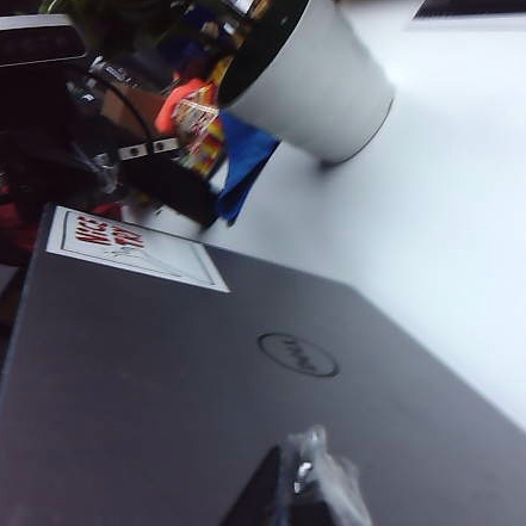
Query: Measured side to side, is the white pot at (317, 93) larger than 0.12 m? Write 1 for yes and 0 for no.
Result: 1
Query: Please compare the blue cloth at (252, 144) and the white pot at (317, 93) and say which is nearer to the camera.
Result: The white pot.
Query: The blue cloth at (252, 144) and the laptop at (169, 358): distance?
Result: 65.0 cm.
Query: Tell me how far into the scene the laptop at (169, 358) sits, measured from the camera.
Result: 19.2 cm.
